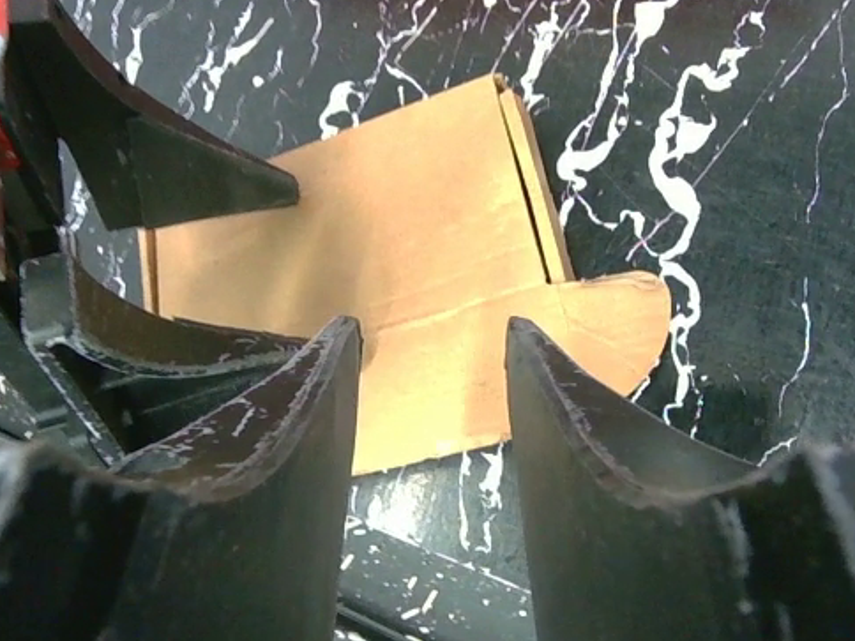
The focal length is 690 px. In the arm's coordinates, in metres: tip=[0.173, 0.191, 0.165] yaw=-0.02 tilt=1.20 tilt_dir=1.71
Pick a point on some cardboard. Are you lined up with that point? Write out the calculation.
Cardboard: at (423, 232)
Where the gripper would land, going straight down: (577, 397)
Offset right in the image ≈ -0.044 m
Offset up in the image ≈ 0.058 m
Image right, in the arm's axes = (cos(yaw), sin(yaw)) = (cos(-0.02), sin(-0.02)) = (1.000, -0.020)
Image up, in the arm's axes = (-sin(yaw), cos(yaw)) = (0.020, 1.000)
Move = offset right × image right + offset up × image up = -0.044 × (1.000, -0.020) + 0.058 × (0.020, 1.000) = (-0.043, 0.059) m
Target = tip + move = (0.173, 0.191) + (-0.043, 0.059) = (0.130, 0.250) m
Length of the move = √((-0.043)² + 0.059²) = 0.073 m
Lined up (within 0.02 m)? 0.073 ≥ 0.02, so no
